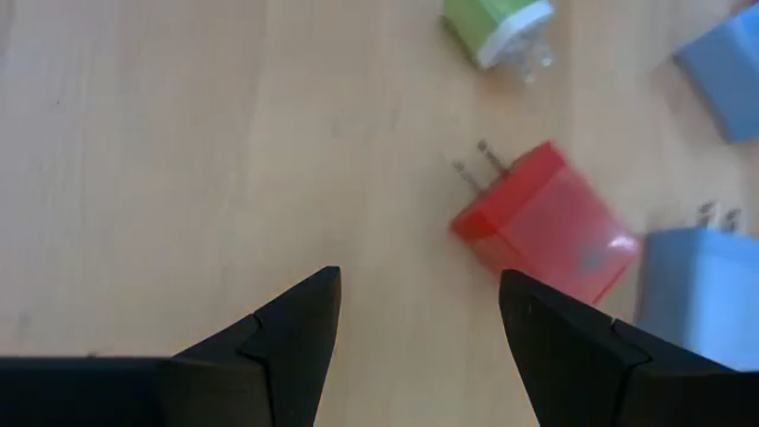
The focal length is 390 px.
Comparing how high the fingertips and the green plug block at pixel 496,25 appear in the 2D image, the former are lower.
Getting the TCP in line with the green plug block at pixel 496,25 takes 3.4 cm to the right and 7.5 cm up.
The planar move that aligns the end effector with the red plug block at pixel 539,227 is 4.5 cm to the right and 0.6 cm up.
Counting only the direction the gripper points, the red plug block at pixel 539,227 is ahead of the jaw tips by 3.0 cm.
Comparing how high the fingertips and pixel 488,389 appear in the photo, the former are higher.
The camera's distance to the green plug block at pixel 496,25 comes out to 15.0 cm.
